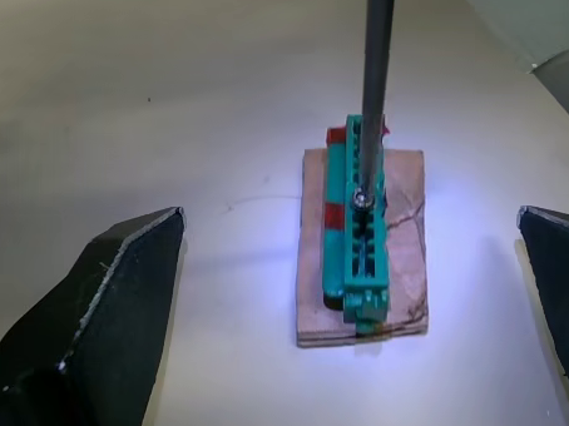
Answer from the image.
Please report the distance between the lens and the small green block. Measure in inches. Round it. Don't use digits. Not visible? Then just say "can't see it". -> four inches
